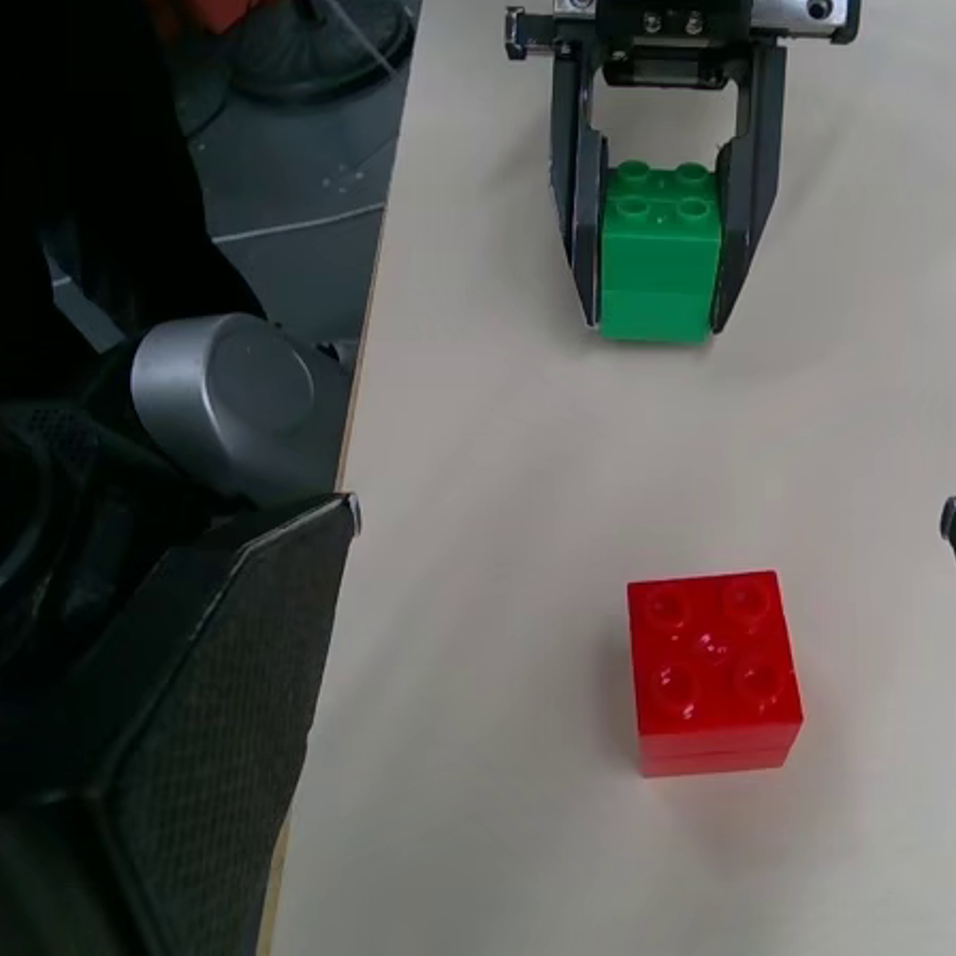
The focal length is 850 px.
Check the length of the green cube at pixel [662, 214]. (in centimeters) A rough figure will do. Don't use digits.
Five centimetres
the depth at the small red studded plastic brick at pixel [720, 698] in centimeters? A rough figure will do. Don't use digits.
Sixteen centimetres
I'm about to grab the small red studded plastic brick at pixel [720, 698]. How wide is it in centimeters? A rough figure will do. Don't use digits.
Three centimetres
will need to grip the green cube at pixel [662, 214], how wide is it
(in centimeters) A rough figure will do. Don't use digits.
Three centimetres
